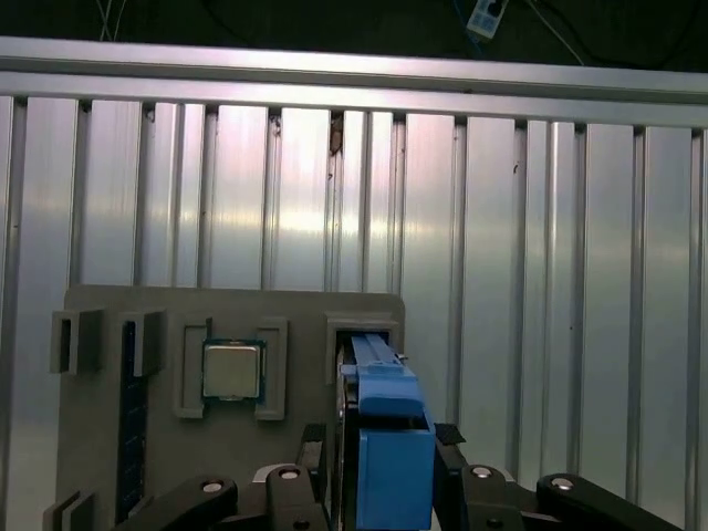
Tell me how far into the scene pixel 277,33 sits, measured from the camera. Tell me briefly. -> About 1118 millimetres.
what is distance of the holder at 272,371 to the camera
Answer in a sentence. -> The holder at 272,371 sits about 260 millimetres away.
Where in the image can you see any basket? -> I can't find the basket in this picture.
